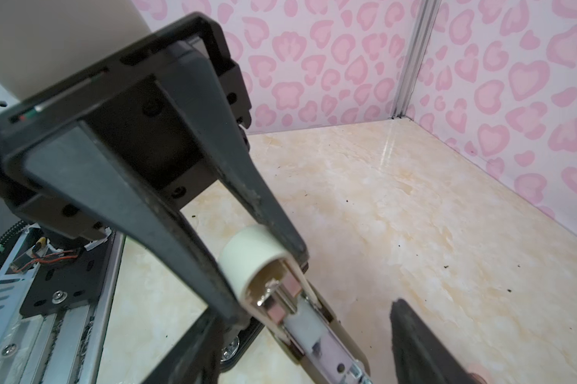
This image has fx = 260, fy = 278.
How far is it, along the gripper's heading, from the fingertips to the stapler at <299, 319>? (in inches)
approx. 0.6 inches
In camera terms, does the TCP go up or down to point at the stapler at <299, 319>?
down
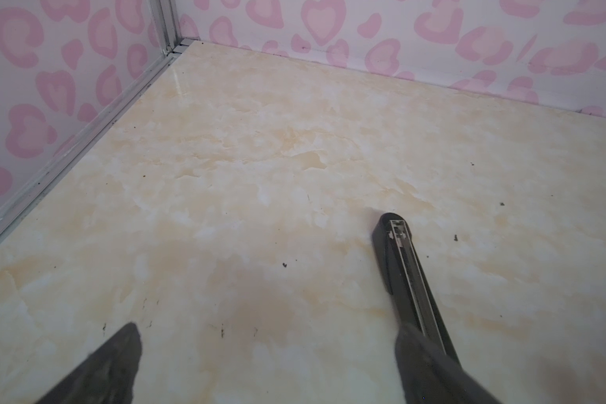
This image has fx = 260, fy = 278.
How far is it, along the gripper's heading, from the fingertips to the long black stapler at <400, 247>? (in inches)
approx. 4.8 inches
